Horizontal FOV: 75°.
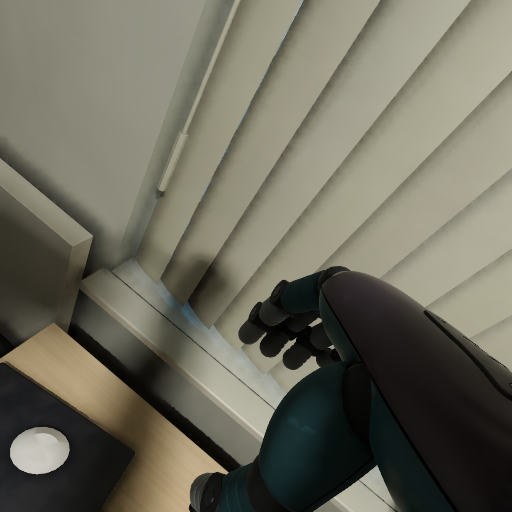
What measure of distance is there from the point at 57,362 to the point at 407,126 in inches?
30.92

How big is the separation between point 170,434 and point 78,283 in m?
0.396

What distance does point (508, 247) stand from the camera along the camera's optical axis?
431 mm

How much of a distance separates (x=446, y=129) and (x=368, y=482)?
2.402 ft

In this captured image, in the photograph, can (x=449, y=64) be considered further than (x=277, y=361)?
No

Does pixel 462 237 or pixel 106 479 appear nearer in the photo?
pixel 462 237

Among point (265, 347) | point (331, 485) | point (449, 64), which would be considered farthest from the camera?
point (449, 64)

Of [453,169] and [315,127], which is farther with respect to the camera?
[315,127]

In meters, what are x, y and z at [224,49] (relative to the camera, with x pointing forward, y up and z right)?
(0.483, 0.299, -0.046)

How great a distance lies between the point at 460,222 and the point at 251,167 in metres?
0.313

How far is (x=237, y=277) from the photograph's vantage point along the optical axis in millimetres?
656

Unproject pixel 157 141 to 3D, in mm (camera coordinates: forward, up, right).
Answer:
(547, 188, -162)

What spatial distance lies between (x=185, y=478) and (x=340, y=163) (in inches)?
26.93

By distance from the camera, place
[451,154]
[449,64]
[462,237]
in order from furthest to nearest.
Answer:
[462,237]
[451,154]
[449,64]

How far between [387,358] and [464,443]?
0.025 metres

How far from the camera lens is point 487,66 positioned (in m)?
0.363

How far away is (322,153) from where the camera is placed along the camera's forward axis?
47.9cm

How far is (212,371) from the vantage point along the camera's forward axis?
2.373 ft

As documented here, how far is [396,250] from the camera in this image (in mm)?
497

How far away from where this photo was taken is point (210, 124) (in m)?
0.536

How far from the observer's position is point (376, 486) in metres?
0.738

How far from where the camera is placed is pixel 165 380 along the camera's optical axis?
2.898 ft

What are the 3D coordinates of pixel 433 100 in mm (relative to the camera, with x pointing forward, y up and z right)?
(399, 186, 212)
